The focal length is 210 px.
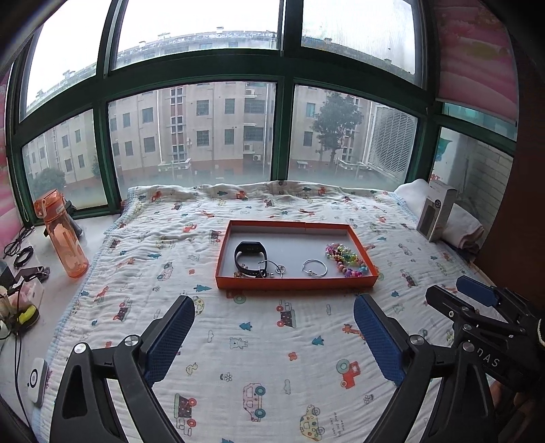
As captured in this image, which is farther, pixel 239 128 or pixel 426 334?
pixel 239 128

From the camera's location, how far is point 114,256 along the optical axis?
0.390 metres

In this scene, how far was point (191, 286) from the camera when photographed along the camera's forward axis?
35.2cm

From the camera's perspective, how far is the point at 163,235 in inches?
18.42

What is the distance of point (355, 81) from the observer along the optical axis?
19.60 inches

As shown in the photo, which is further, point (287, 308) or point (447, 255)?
point (447, 255)

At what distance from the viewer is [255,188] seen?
659 millimetres

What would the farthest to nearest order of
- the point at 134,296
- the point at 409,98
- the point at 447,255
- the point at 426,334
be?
the point at 409,98 > the point at 447,255 > the point at 134,296 > the point at 426,334

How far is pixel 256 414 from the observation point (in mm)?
182

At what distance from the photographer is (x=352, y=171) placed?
2.417ft

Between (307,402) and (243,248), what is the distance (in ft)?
1.034

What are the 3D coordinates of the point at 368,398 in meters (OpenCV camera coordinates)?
(0.124, 0.211, 0.192)

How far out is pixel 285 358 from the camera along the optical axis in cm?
25.3

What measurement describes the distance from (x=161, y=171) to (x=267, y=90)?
43.4 cm

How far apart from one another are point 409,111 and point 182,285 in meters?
0.936

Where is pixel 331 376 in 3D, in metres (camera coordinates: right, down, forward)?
(0.078, 0.186, 0.228)

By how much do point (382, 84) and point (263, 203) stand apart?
1.960ft

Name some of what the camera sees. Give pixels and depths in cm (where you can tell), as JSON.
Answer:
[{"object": "black wristband", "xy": [249, 254], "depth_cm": 43.8}, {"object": "silver bangle", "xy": [314, 268]}, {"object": "orange water bottle", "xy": [63, 235]}, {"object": "colourful bead bracelet", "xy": [346, 260]}, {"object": "white upright carton", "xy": [436, 213], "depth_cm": 47.3}, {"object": "orange shallow box", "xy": [293, 284], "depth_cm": 35.1}]
